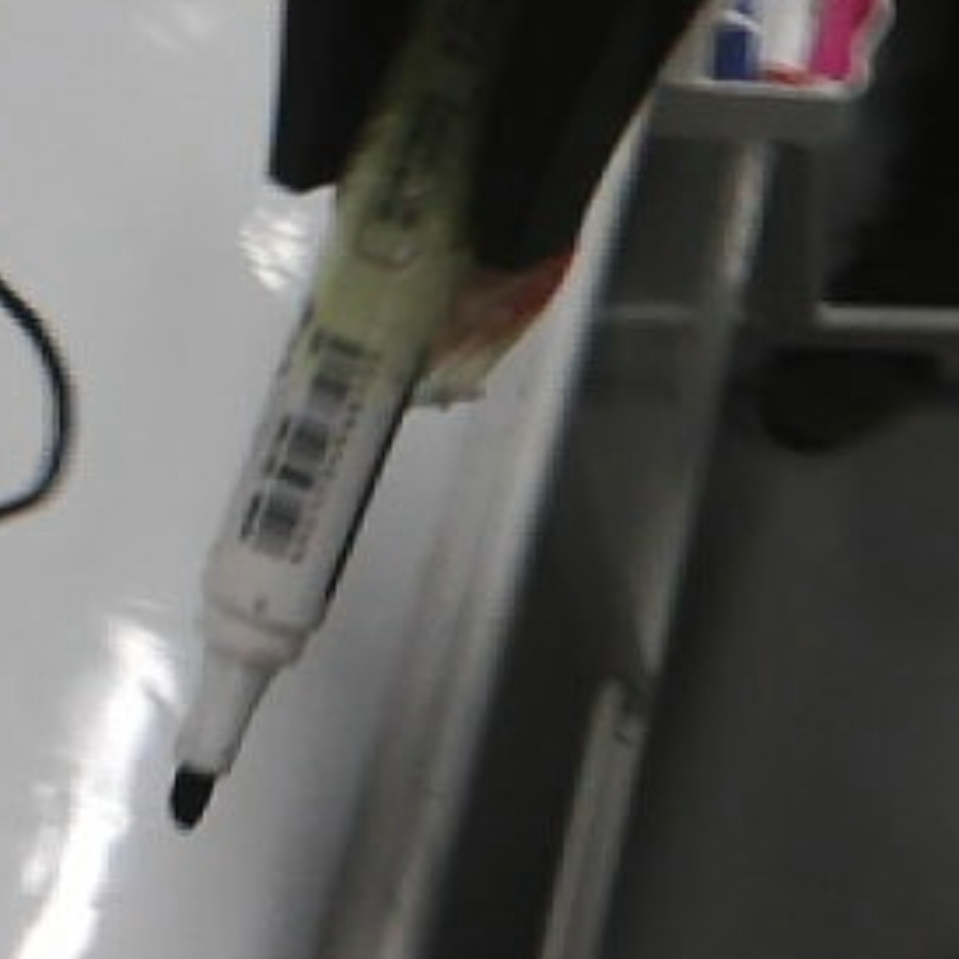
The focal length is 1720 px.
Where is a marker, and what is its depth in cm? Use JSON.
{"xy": [397, 267], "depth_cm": 17.6}
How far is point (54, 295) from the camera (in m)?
0.311
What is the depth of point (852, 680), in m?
1.321
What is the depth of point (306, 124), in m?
0.177
